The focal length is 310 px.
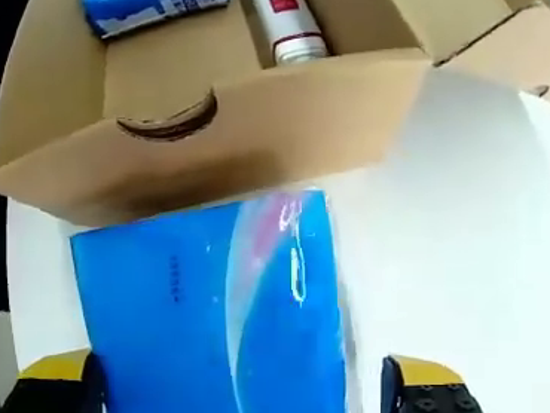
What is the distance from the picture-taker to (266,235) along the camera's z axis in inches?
3.54

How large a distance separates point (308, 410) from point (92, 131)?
10.4 cm

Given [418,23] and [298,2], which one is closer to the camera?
[418,23]

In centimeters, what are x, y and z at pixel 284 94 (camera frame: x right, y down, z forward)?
(0.3, -3.0, 8.1)

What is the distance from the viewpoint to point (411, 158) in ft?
0.532

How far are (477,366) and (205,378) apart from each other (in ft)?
0.498

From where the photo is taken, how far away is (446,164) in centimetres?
16.0

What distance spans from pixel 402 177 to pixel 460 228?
0.044 m

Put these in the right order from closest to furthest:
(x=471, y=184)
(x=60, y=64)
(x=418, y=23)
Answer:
(x=418, y=23), (x=60, y=64), (x=471, y=184)

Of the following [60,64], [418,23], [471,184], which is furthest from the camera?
[471,184]

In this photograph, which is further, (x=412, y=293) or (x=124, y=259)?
(x=412, y=293)

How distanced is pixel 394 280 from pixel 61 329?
19.9 cm

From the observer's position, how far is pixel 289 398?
0.081m

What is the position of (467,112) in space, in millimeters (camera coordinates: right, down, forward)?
(125, -60, 167)

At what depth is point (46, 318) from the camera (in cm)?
15.5

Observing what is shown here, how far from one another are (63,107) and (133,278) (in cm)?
11.4

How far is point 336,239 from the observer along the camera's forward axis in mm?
155

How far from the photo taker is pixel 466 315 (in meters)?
0.141

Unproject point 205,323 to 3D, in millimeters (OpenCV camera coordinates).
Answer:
(-19, 33, 84)

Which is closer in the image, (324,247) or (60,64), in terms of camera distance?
(324,247)

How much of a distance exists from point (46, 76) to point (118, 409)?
15.8 centimetres

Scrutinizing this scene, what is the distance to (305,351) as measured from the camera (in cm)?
8.4

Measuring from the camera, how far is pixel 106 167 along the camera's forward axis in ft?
0.312
